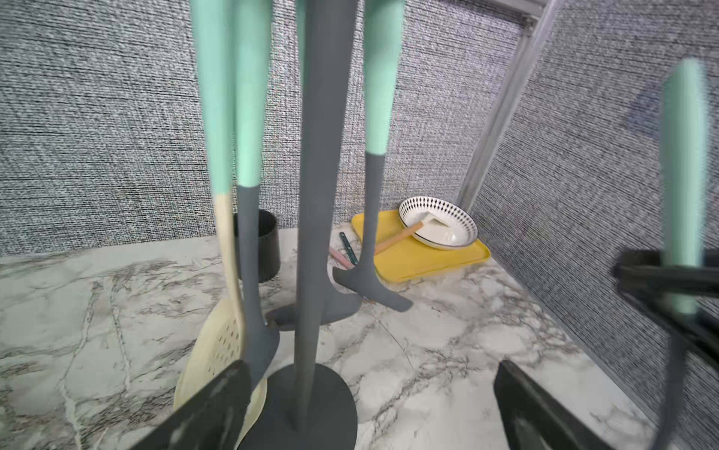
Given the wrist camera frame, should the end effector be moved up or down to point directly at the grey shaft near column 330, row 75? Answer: up
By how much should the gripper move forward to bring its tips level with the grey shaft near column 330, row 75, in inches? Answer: approx. 2.0 inches
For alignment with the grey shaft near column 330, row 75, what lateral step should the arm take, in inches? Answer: 0.6 inches to the left
